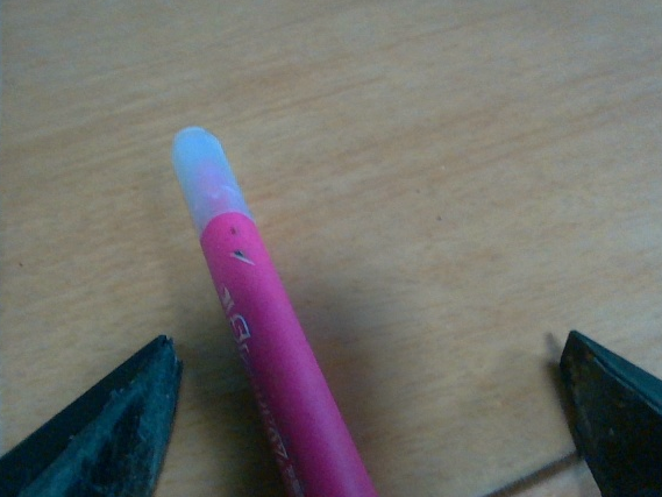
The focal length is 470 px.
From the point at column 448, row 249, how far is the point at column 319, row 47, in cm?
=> 10.5 cm or so.
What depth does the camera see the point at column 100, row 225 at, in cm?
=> The point at column 100, row 225 sits about 13.4 cm away.
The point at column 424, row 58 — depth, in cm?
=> About 17.8 cm from the camera.
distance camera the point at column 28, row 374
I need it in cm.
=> 10.7 cm.
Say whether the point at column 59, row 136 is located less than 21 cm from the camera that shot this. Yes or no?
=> Yes.
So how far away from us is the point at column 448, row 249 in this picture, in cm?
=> I'd say 12.6 cm.
